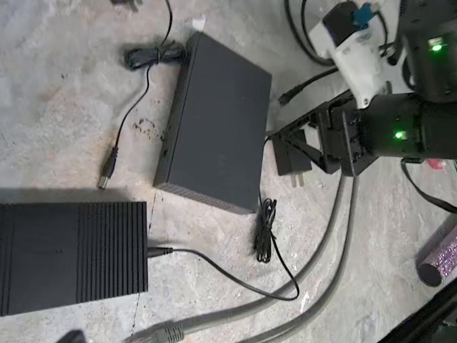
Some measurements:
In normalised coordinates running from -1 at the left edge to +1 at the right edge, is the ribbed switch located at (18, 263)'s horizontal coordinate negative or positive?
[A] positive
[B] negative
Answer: [B] negative
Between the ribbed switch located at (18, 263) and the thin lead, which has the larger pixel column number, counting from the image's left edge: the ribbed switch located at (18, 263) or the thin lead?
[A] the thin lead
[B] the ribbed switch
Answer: [A] the thin lead
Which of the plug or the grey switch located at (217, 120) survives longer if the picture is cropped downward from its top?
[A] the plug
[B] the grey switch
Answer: [A] the plug
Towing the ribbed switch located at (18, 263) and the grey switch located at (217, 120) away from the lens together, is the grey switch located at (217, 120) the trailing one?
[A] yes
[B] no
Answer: [B] no
